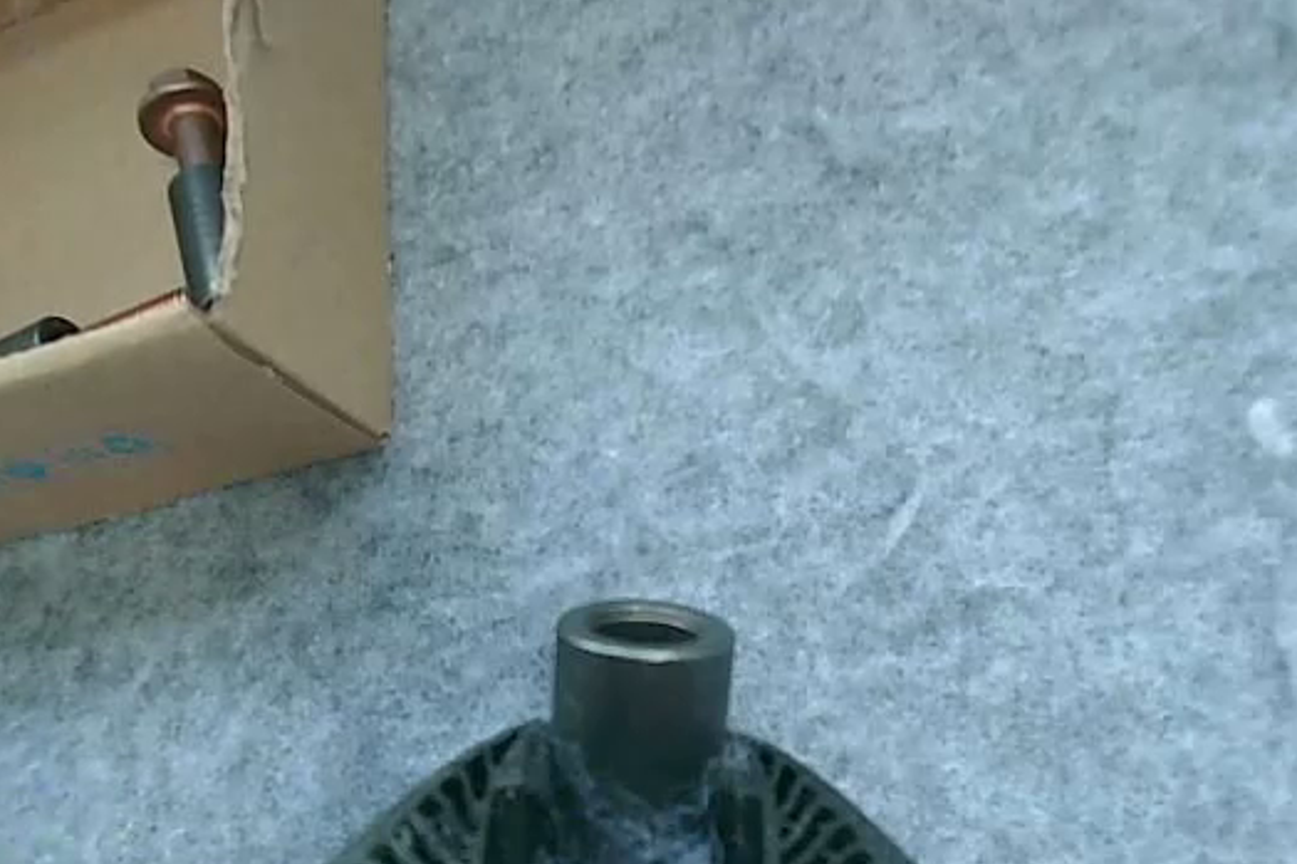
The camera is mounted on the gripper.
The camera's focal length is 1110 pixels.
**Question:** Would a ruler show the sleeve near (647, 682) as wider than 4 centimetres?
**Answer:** no

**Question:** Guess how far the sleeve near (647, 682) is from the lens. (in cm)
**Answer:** 10.7

